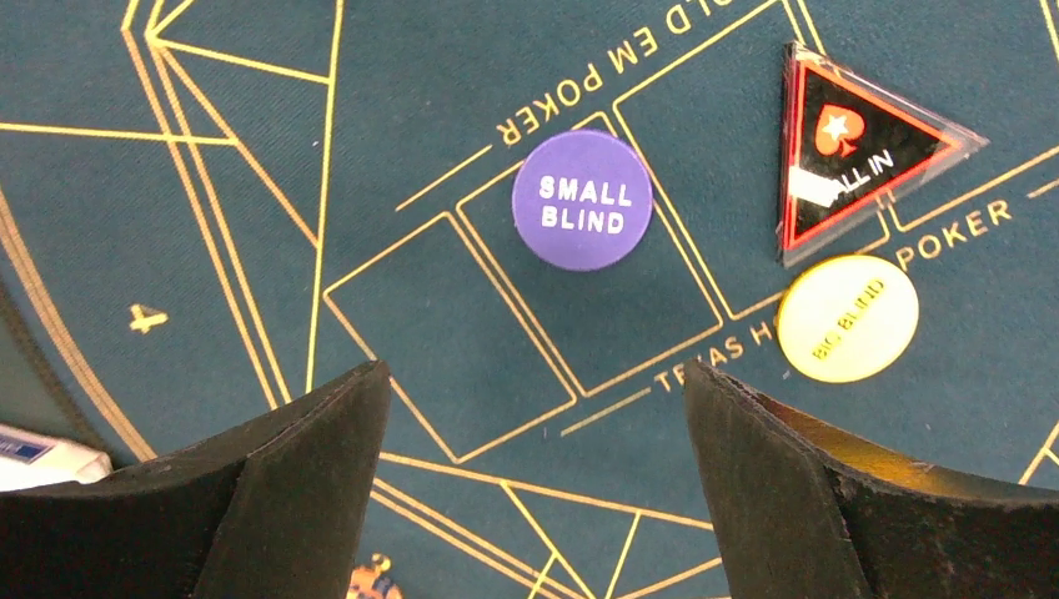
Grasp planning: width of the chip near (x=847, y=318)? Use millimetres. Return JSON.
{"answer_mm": 50}

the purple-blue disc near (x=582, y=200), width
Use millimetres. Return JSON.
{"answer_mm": 47}

